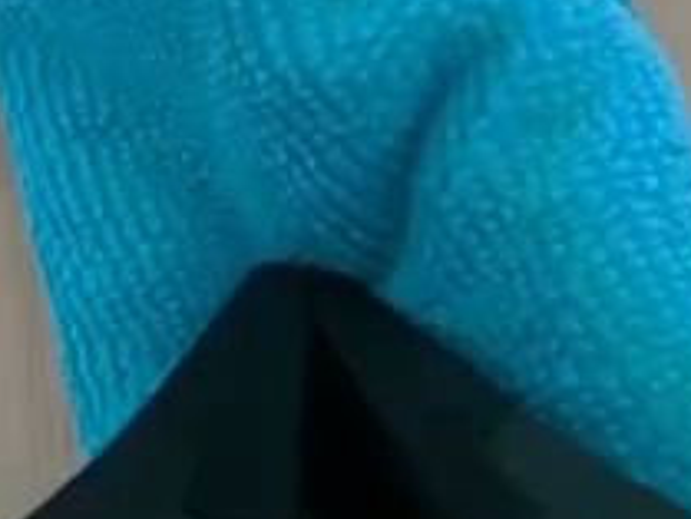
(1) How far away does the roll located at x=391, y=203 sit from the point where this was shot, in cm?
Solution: It's 10.1 centimeters away.
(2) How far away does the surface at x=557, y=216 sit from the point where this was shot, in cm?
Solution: It's 9.4 centimeters away.
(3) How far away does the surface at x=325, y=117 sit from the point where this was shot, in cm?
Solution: It's 9.7 centimeters away.
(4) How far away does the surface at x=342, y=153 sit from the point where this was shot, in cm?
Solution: It's 9.9 centimeters away.
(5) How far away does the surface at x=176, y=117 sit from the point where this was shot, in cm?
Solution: It's 10.4 centimeters away.
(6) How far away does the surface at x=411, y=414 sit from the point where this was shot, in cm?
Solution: It's 7.6 centimeters away.
